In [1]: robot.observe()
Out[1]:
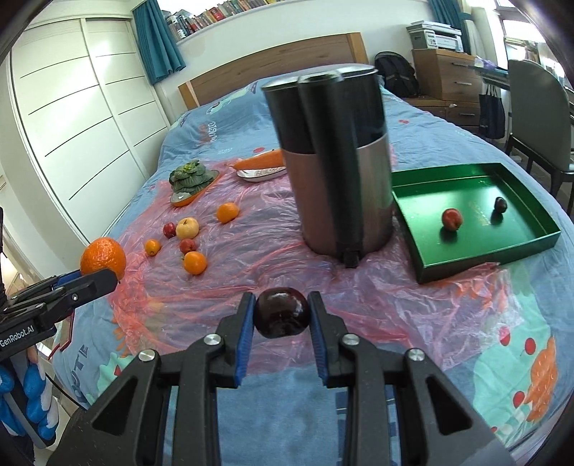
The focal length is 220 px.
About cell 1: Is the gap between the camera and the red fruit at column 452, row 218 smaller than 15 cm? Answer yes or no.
no
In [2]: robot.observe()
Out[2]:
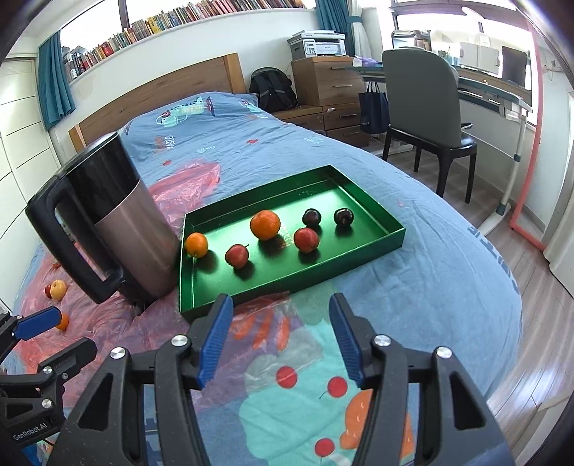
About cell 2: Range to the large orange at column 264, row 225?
31.1 cm
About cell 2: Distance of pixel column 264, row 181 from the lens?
46.8 cm
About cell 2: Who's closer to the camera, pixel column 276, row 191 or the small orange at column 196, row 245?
the small orange at column 196, row 245
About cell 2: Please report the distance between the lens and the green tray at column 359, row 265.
26.6 cm
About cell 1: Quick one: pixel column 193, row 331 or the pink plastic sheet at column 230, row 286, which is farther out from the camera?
the pink plastic sheet at column 230, row 286
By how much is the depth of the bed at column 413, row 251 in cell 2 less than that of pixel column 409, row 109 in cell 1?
47.6 cm
